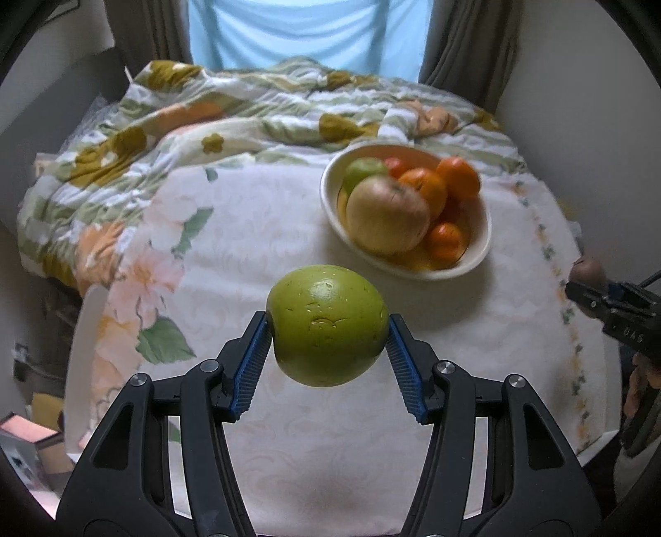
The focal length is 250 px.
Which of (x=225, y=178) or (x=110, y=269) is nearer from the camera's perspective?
(x=225, y=178)

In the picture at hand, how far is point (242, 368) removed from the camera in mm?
74

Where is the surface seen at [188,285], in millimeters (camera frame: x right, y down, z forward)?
(-139, 32, 223)

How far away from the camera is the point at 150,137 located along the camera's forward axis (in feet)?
2.071

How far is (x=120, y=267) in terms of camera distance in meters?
0.219

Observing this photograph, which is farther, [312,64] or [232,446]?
[312,64]

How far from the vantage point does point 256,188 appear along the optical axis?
11.63 inches

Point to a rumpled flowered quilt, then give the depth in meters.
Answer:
(247, 108), 0.713 meters

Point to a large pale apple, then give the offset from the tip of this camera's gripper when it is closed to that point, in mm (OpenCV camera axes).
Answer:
[386, 215], offset (43, -63, 57)

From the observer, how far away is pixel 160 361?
0.181 m

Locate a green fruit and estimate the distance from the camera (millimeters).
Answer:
(364, 169), 246 millimeters

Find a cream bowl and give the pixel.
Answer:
(481, 252)

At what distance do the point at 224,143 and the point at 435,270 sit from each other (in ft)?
2.010

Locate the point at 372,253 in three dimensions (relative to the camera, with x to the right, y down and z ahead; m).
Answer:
(0.037, 0.000, 0.215)

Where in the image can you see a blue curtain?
(310, 32)

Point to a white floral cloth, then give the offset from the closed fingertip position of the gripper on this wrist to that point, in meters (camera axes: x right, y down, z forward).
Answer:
[247, 231], offset (-0.086, -0.058, 0.131)

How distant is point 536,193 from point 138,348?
1.994 feet

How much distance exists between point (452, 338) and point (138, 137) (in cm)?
97.4

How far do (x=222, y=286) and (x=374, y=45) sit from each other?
145.0 cm

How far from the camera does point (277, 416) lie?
0.555ft

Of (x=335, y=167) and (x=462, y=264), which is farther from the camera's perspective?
(x=335, y=167)

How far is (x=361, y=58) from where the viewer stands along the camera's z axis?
1098mm

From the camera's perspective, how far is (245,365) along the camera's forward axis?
0.250ft
